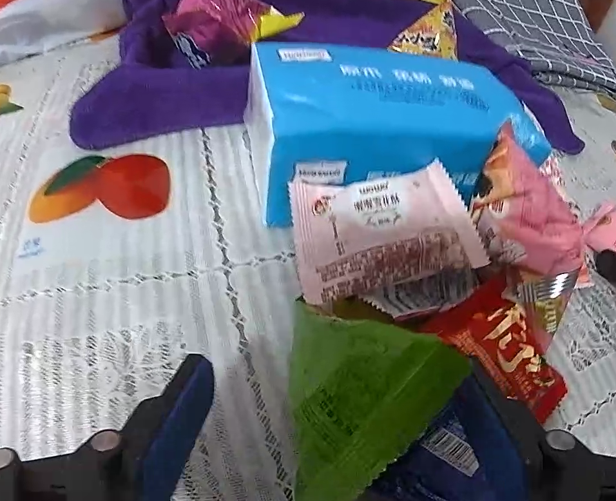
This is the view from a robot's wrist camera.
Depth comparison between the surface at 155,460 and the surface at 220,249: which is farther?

I think the surface at 220,249.

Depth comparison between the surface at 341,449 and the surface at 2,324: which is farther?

I think the surface at 2,324.

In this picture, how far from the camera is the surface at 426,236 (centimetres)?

Maybe 15.2 cm.

